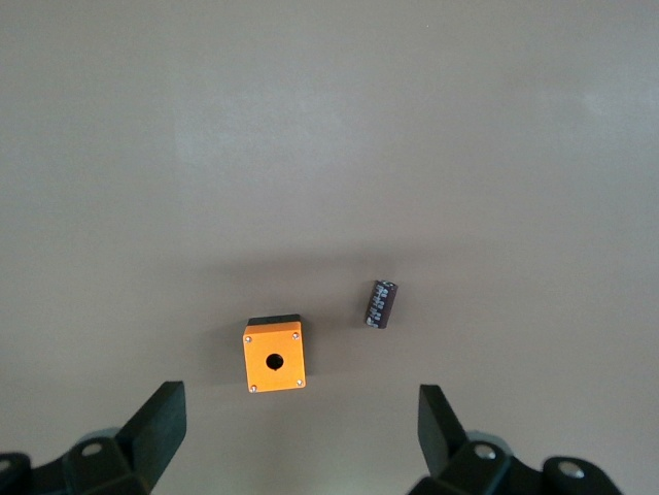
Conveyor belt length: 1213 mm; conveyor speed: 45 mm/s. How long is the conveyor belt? 1213 mm
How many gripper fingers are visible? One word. Two
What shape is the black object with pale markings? A short cylinder
Estimate the camera's range to the block located at (381, 305). (in inches) 21.1 inches
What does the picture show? Two black gripper fingers point toward an orange box with a dark hole and a small black cylinder on a plain grey surface.
